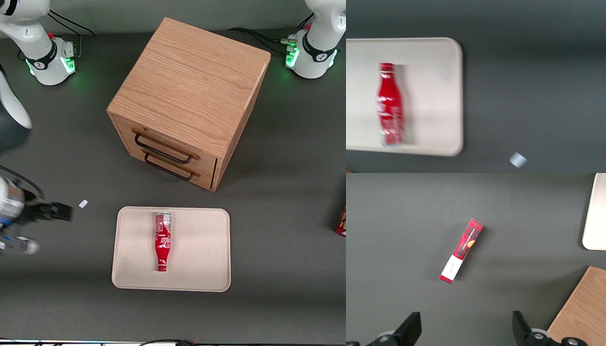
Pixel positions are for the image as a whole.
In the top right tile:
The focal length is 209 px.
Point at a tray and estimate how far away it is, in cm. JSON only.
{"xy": [440, 92], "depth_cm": 48.1}
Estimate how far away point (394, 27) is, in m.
0.466
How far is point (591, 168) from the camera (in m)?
0.480
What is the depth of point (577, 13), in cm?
42.4
